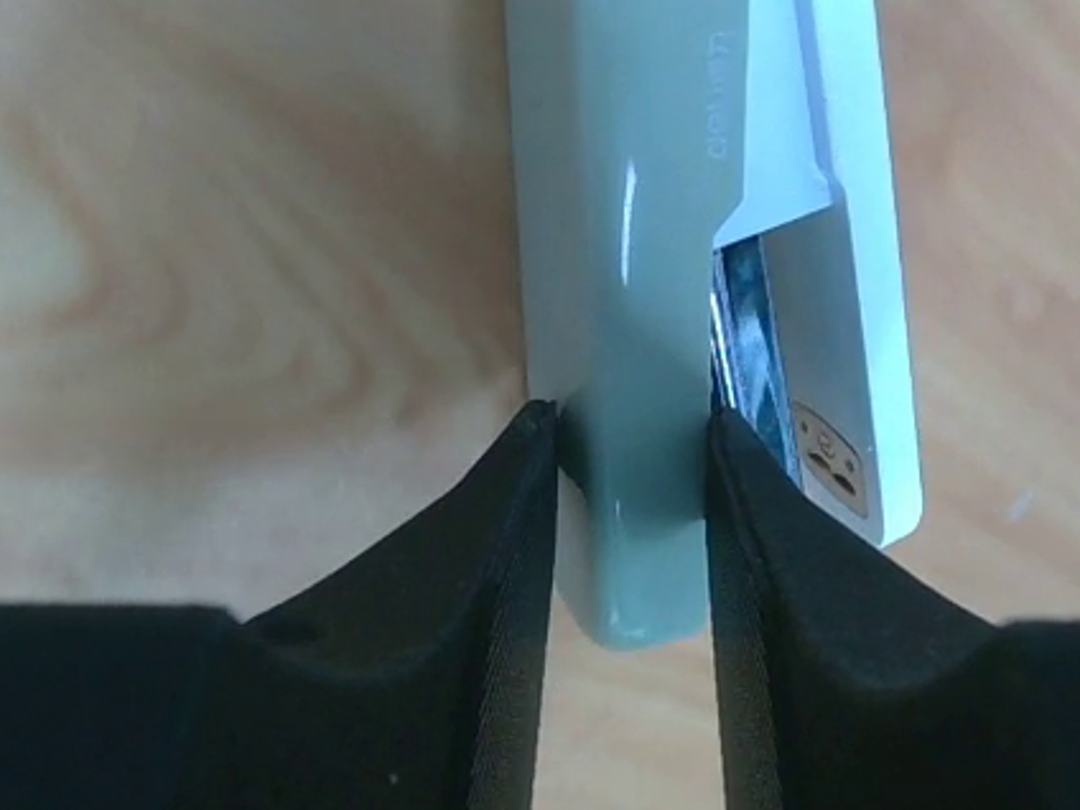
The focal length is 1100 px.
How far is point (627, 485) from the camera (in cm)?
13.5
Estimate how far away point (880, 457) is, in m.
0.15
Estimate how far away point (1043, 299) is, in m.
0.21
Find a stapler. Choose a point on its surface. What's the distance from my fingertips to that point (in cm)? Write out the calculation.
Where the fingertips would meet: pixel (628, 423), depth ≈ 14.9 cm
Stapler: pixel (706, 210), depth ≈ 12.8 cm
Forward = object depth − fingertip depth = 12.8 − 14.9 = -2.1 cm
Right of the fingertips ≈ 0.9 cm
Down from the fingertips ≈ -2.7 cm
Distance = √(forward² + right² + down²) = √((-2.1)² + 0.9² + (-2.7)²) = 3.5 cm
